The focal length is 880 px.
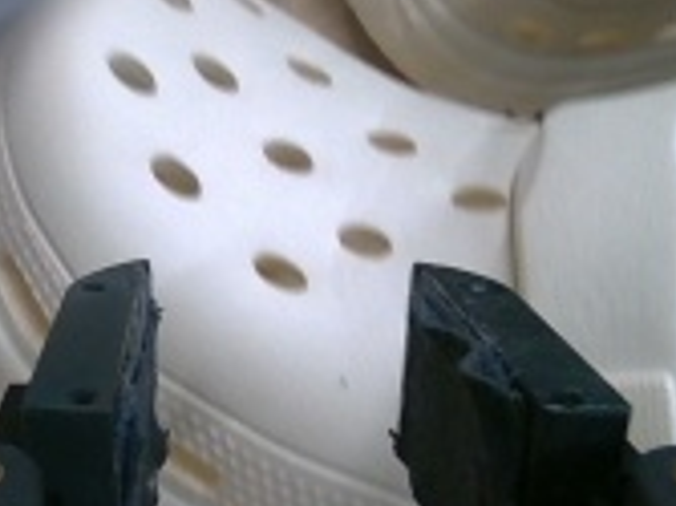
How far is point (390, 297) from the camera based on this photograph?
0.468 feet

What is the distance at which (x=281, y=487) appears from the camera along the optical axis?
0.142 m

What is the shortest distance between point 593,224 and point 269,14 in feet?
0.278

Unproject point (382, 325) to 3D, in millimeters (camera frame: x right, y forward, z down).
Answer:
(6, 138, 11)

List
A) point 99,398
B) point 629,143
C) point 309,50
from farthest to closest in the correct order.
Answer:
point 309,50, point 629,143, point 99,398

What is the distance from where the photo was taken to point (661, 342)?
12.0 centimetres

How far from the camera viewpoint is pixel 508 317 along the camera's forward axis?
0.304ft

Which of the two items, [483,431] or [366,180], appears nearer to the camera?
[483,431]

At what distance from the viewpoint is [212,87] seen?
0.551 ft

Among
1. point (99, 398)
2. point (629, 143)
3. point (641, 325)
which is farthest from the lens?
point (629, 143)

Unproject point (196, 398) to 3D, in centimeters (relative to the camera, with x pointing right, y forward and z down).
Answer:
(-2.3, 13.9, 2.3)

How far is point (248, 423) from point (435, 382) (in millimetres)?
52

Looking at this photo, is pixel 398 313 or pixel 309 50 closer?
pixel 398 313

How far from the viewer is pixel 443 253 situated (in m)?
0.150

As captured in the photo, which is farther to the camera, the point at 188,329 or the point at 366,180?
the point at 366,180

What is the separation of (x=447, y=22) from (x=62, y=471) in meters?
0.237

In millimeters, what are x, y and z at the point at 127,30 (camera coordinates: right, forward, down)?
(-39, 160, -41)

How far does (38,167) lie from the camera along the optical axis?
5.74 inches

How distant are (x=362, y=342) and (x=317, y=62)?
68 millimetres

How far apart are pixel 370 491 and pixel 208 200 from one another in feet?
0.174

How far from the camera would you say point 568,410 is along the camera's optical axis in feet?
0.246

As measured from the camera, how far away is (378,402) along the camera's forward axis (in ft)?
0.434
